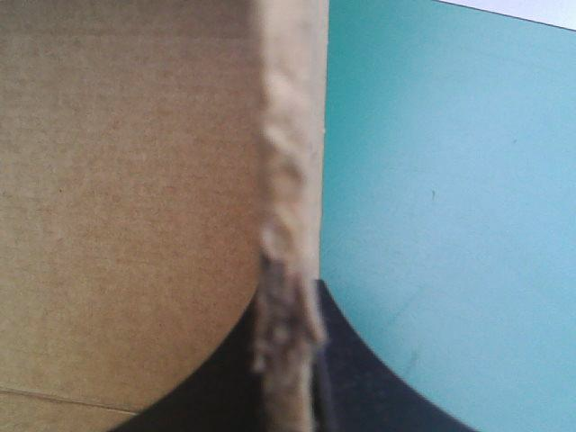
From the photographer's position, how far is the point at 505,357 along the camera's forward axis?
34.4 centimetres

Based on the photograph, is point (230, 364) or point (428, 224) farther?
point (428, 224)

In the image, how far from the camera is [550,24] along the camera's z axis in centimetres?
43.3

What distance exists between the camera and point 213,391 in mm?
69

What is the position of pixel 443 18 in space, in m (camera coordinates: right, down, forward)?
(0.161, -0.182, 0.462)

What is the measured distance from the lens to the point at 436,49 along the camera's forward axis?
452mm

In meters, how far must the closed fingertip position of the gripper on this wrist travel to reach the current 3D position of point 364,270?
0.278

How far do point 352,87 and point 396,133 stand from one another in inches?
2.75

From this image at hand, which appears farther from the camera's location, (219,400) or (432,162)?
(432,162)

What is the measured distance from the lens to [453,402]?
1.121 ft

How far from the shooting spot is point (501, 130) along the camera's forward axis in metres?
0.408

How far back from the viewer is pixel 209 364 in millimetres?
79

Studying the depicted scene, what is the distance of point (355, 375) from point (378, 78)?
41.5cm

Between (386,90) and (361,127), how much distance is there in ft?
0.155

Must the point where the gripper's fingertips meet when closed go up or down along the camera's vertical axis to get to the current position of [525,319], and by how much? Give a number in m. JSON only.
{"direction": "down", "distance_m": 0.065}

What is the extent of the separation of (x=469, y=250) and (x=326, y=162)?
151mm

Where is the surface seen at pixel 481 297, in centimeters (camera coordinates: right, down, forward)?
(15.7, 8.3, 36.3)

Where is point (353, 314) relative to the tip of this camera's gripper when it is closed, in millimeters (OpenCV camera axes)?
(55, 70, 257)

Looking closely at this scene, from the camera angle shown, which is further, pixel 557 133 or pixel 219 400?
pixel 557 133

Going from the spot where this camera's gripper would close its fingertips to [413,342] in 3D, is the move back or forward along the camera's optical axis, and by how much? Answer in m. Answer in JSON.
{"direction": "forward", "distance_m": 0.240}

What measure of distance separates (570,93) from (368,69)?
0.604 ft

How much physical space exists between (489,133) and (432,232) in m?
0.108

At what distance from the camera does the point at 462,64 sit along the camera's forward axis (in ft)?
1.442

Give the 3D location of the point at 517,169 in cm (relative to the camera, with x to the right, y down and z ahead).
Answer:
(20.2, -2.2, 39.2)

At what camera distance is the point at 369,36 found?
0.474m
